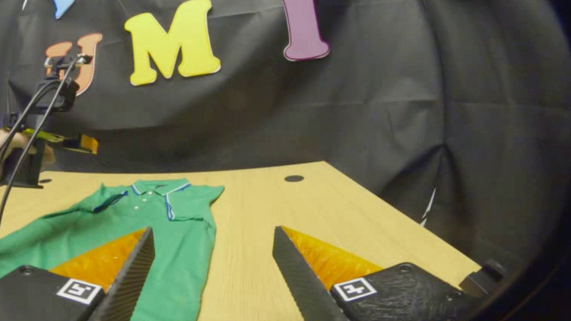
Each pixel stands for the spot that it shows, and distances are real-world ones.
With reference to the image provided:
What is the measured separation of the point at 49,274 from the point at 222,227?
37.9 centimetres

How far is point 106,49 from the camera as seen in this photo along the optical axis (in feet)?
2.123

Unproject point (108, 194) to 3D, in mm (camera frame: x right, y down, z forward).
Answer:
(-452, 122, 512)

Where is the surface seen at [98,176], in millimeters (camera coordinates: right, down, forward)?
(-644, 92, 672)

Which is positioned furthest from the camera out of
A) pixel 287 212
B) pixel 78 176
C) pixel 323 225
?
pixel 78 176

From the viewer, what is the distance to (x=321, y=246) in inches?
5.17

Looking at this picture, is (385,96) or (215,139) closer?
(385,96)

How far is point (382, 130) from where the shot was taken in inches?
28.71

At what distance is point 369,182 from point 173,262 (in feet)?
2.102

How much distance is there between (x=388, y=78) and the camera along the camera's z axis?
700 mm

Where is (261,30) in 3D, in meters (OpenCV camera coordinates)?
(-0.053, -0.463, 0.672)

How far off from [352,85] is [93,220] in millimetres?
828

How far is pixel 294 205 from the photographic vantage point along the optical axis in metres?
0.512

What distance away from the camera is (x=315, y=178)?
676 mm

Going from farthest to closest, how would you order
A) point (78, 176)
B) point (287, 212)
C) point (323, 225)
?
point (78, 176) > point (287, 212) > point (323, 225)

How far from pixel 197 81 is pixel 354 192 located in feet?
1.999

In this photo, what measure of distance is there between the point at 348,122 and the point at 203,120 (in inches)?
19.14

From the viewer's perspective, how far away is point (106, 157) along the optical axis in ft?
2.463

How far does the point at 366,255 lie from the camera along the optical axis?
0.319 meters

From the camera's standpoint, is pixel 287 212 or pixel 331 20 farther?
pixel 331 20

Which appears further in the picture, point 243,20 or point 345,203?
point 243,20

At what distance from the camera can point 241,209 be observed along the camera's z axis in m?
0.497

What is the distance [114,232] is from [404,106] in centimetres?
83.9
